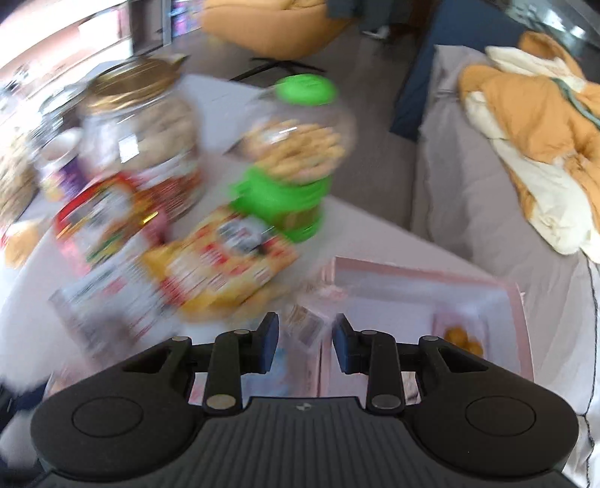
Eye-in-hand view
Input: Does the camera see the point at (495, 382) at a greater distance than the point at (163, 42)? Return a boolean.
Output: False
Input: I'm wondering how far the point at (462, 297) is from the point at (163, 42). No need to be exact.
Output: Roughly 103 inches.
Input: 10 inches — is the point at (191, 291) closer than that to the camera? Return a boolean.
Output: True
